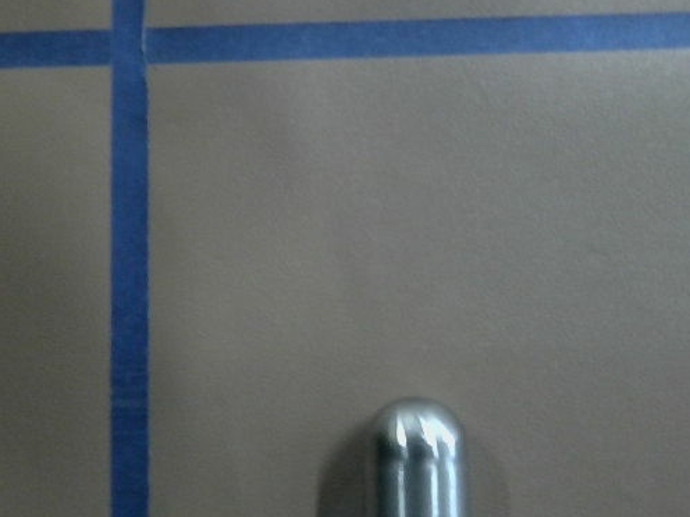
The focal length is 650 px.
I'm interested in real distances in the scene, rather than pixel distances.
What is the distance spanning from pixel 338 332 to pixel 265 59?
7.5cm

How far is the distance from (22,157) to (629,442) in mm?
173

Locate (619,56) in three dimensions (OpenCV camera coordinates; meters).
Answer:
(0.072, -0.053, 0.166)

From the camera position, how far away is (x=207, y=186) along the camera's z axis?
17.0cm

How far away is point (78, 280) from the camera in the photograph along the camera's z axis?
17.1 cm

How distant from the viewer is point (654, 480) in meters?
0.160

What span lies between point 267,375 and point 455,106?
8.5 centimetres

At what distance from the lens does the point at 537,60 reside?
0.549ft

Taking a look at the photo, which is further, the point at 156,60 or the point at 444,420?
the point at 156,60

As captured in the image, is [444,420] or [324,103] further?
[324,103]

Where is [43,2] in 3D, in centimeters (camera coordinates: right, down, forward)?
(-8.0, -6.8, 17.6)

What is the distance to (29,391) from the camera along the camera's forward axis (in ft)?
0.559

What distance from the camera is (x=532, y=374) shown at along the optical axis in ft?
0.534

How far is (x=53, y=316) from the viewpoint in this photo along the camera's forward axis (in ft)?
0.561

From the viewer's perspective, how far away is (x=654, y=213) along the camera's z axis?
16.3 cm

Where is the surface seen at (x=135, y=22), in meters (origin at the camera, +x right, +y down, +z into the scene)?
(-0.055, -0.063, 0.174)

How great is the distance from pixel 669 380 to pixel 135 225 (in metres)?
0.143

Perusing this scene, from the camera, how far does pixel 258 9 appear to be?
0.565 feet

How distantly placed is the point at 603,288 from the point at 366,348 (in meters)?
0.063
